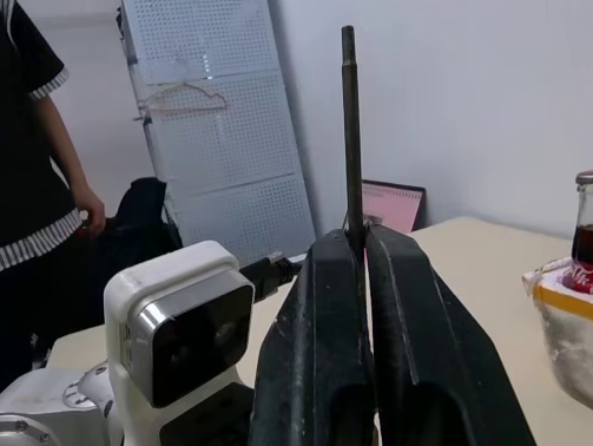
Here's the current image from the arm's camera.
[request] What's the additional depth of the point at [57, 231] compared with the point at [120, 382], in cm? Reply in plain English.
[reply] Behind the point at [120, 382], at a greater camera distance, sits the point at [57, 231], by 88.7 cm.
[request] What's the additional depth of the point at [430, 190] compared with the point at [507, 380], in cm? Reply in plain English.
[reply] Behind the point at [507, 380], at a greater camera distance, sits the point at [430, 190], by 95.0 cm.
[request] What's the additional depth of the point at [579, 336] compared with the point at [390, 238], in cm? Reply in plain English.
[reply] Behind the point at [390, 238], at a greater camera distance, sits the point at [579, 336], by 26.6 cm.
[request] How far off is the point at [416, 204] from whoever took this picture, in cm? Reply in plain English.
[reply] The distance from the camera to the point at [416, 204] comes out to 103.4 cm.
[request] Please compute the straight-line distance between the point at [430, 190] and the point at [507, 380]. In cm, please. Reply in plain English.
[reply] The Euclidean distance from the point at [430, 190] to the point at [507, 380] measures 99.2 cm.
